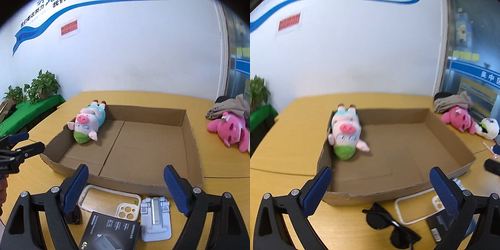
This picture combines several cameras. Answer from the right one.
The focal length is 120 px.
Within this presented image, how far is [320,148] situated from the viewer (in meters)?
0.378

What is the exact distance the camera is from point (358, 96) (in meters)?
0.907

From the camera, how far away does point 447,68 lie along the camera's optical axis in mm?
917

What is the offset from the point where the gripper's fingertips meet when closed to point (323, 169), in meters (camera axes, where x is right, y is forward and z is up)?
(-0.055, -0.031, 0.002)

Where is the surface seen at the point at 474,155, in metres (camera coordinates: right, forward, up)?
(0.318, 0.269, -0.093)

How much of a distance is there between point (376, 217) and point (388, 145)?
9.83 inches

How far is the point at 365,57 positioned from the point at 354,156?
78.2cm

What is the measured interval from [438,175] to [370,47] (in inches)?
37.60

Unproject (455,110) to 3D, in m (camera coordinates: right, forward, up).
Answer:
(0.440, 0.532, 0.087)

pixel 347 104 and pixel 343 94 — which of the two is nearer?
pixel 347 104

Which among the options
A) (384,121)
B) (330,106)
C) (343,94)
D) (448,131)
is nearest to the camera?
(448,131)

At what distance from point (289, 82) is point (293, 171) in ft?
3.037

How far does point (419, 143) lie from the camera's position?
43.0 cm

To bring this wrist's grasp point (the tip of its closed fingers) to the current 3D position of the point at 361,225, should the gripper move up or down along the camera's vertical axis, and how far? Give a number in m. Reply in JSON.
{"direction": "down", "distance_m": 0.170}

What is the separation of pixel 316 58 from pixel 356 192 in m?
0.983

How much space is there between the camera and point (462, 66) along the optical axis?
74.6 centimetres

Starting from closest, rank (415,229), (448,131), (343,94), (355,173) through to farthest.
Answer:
1. (415,229)
2. (355,173)
3. (448,131)
4. (343,94)

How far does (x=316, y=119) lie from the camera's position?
0.554 metres

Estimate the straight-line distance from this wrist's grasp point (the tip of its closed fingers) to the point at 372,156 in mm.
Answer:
239

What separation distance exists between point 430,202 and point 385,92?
914 mm

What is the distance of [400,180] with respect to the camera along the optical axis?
290 millimetres

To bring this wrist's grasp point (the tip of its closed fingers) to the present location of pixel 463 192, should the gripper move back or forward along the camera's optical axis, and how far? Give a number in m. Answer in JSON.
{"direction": "back", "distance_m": 0.068}

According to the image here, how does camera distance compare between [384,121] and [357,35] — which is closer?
[384,121]

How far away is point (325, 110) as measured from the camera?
0.653m

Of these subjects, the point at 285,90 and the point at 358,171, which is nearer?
the point at 358,171

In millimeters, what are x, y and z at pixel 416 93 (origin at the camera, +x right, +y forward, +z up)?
(384, 1041, 304)

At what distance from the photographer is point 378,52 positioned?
807 millimetres
